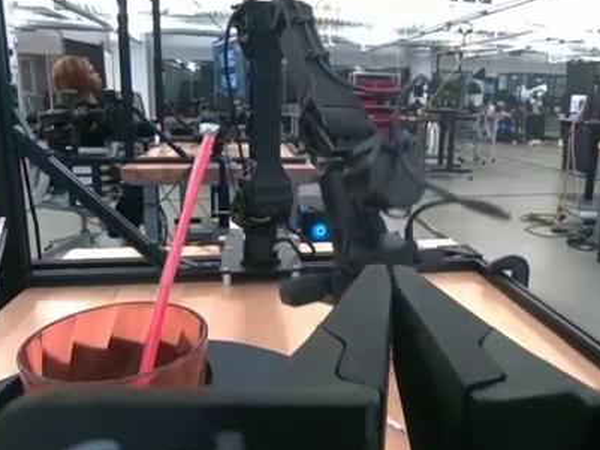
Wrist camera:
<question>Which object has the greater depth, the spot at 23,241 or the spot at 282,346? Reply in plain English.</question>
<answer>Looks like the spot at 23,241.</answer>
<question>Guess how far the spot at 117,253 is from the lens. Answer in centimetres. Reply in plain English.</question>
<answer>Close to 78.6cm.</answer>
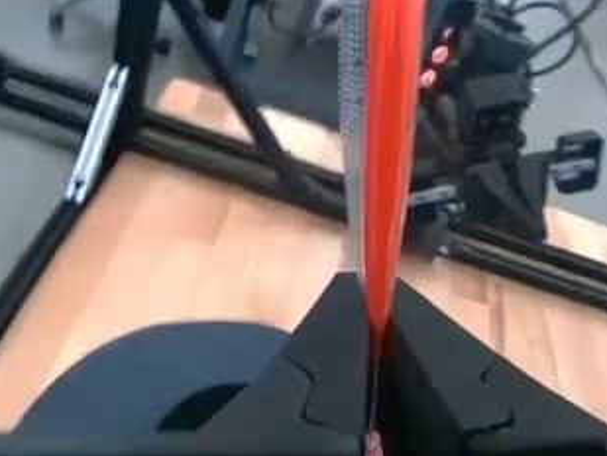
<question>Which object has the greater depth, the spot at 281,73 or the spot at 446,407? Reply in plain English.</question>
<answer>Looks like the spot at 281,73.</answer>
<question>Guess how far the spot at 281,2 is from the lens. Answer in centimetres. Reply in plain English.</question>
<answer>Close to 232.5cm.</answer>
